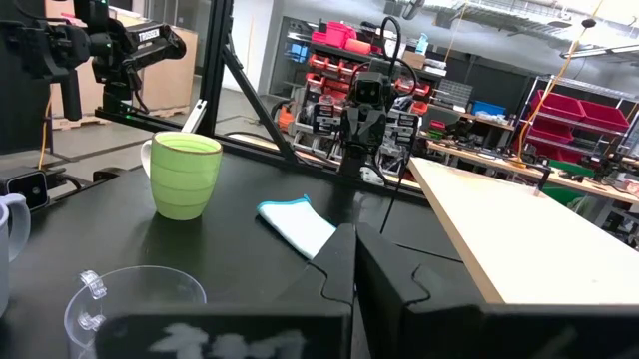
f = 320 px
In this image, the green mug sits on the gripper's left.
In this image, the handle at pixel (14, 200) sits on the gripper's left.
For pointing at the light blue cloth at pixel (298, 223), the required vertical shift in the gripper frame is down.
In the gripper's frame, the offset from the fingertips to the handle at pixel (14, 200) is 258 mm left, 51 mm down and 136 mm forward.
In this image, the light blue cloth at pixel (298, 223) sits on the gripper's left.
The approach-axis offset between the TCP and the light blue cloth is 351 mm.
